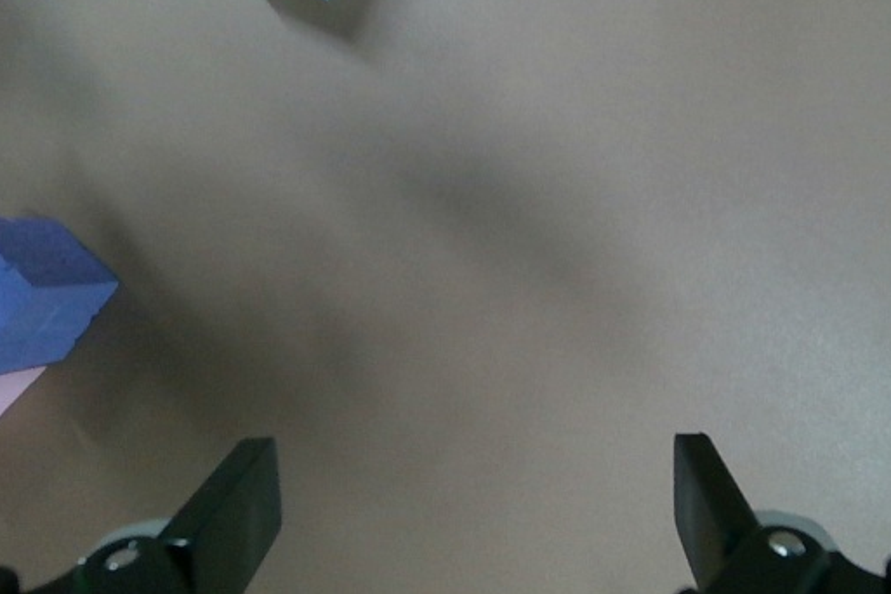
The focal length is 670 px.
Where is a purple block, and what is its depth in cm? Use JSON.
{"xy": [23, 292], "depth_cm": 32.7}
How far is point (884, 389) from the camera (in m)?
0.314
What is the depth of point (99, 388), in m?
0.380
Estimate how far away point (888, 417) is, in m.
0.313
